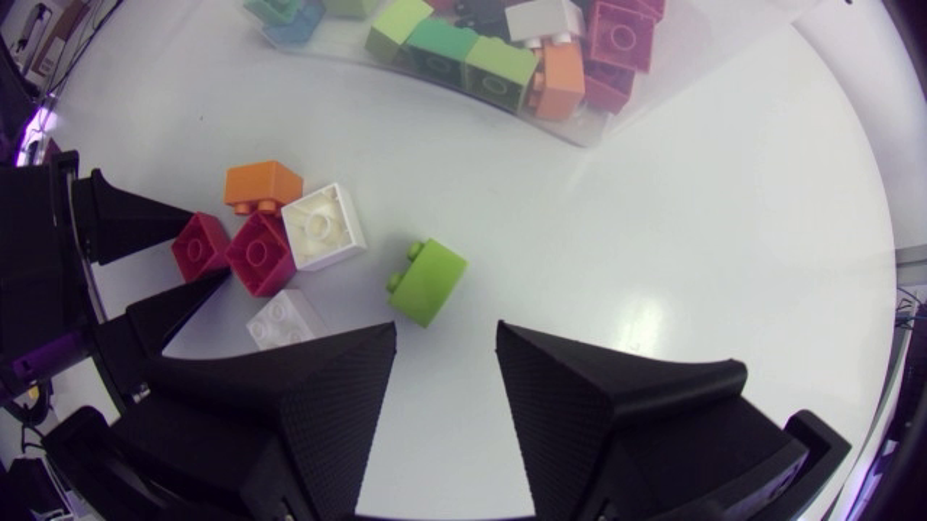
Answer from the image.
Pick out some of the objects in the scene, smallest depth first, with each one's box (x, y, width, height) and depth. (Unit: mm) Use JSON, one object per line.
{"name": "clear plastic container", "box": [248, 0, 570, 146], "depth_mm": 76}
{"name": "red toy block", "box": [588, 0, 68, 72], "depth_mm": 76}
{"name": "white toy block", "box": [506, 0, 79, 48], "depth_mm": 88}
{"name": "red toy block", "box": [584, 61, 52, 53], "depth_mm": 104}
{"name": "orange toy block", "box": [527, 42, 58, 78], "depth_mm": 120}
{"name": "lime green toy block", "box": [387, 239, 81, 88], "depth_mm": 126}
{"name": "lime green toy block", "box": [406, 19, 73, 69], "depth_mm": 130}
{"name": "lime green toy block", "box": [365, 0, 68, 64], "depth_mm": 131}
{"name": "lime green toy block", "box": [465, 36, 74, 77], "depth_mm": 132}
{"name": "orange toy block", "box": [225, 161, 78, 55], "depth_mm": 135}
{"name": "blue toy block", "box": [262, 1, 64, 45], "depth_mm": 136}
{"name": "white toy block", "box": [246, 289, 83, 61], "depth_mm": 140}
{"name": "white toy block", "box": [282, 184, 84, 87], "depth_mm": 142}
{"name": "red toy block", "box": [226, 213, 69, 84], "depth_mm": 147}
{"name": "red toy block", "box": [171, 213, 58, 69], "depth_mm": 149}

